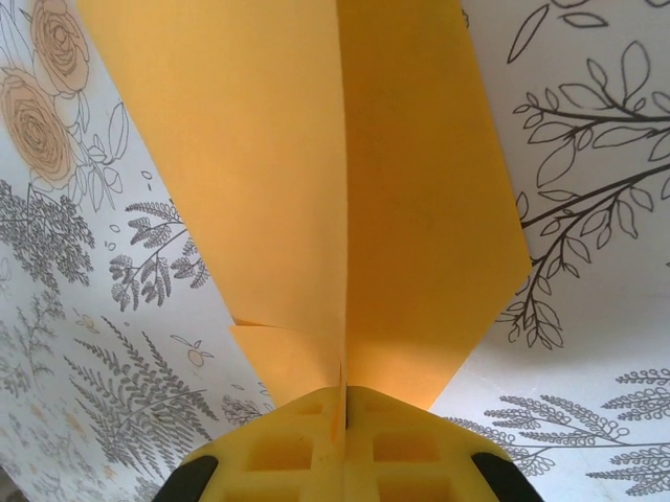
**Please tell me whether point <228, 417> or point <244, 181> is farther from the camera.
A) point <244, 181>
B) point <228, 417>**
B) point <228, 417>

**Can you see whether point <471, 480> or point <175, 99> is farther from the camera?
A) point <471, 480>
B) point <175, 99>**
B) point <175, 99>

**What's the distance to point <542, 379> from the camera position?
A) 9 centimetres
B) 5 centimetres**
A) 9 centimetres

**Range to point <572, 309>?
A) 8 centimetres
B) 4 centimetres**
A) 8 centimetres

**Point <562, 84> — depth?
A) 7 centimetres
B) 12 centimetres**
A) 7 centimetres

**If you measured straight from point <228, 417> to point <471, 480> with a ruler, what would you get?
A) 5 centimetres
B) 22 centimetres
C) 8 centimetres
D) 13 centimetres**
D) 13 centimetres

